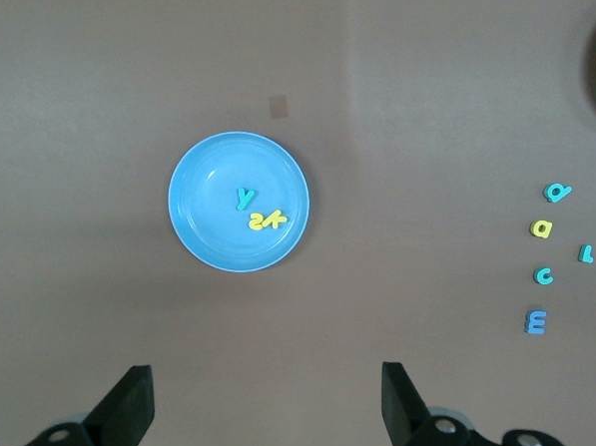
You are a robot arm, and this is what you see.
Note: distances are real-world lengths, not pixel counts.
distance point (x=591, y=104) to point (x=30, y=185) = 0.811m
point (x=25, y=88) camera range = 0.540m
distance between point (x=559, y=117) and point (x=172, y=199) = 0.555m
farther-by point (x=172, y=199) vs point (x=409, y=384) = 0.408m
